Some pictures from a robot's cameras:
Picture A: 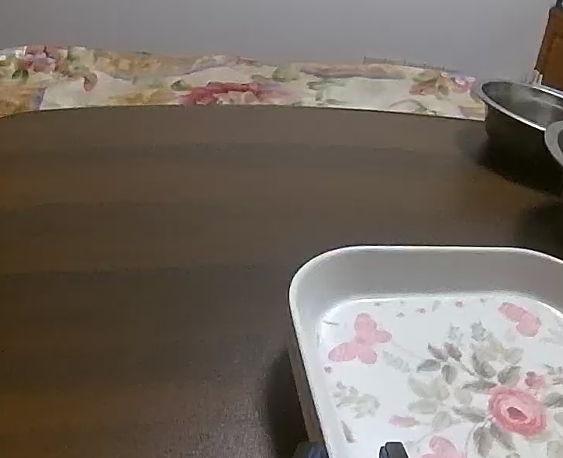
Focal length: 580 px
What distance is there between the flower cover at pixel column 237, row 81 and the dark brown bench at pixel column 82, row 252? They're about 1.145 metres apart.
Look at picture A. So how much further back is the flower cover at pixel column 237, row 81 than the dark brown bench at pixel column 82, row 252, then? 1.085 metres more distance.
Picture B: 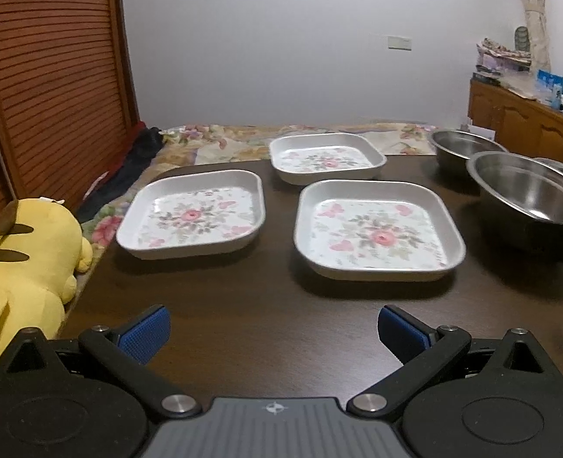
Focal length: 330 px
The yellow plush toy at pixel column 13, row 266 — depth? Its depth is about 0.469 metres.
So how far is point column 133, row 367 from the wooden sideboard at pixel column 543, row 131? approx 1.947 metres
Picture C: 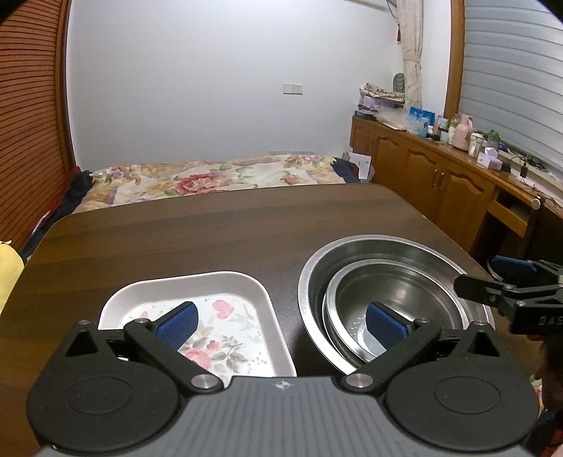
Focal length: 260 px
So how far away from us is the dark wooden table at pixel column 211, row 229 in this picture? Roughly 0.359 metres from the viewpoint.
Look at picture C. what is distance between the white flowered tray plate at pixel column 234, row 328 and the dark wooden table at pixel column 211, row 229 Close to 0.183 metres.
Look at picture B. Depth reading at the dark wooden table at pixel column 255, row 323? Roughly 0.229 metres.
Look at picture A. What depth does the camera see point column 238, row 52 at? The camera is 2.206 metres from point column 238, row 52.
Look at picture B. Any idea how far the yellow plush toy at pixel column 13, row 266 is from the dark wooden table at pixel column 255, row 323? I get 0.555 metres.
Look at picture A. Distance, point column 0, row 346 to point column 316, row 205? roughly 0.197 metres
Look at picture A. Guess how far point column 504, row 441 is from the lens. 0.181 metres, roughly.
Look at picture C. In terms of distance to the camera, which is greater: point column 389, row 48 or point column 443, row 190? Looks like point column 389, row 48.
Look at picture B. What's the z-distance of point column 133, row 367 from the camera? Approximately 0.072 metres.
